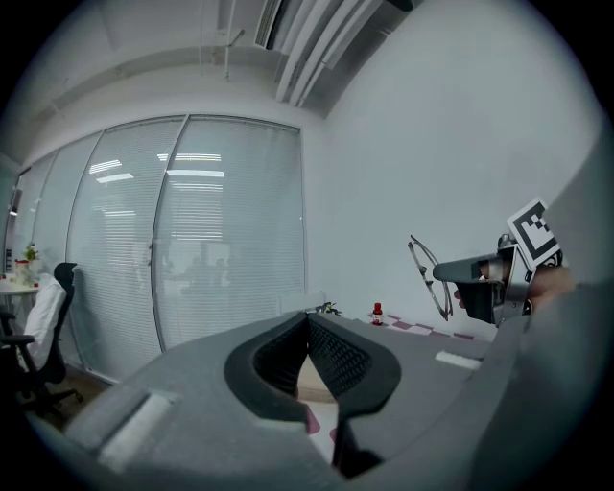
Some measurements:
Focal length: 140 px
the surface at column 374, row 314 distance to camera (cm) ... 60.0
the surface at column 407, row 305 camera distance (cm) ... 60.3
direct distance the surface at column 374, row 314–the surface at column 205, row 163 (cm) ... 145.3
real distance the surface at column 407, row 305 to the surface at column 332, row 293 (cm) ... 59.3
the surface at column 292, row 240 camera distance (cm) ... 106.4
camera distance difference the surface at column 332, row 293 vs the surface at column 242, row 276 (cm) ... 21.1
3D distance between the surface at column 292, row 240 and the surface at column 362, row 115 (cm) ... 112.6
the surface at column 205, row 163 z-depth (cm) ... 87.7
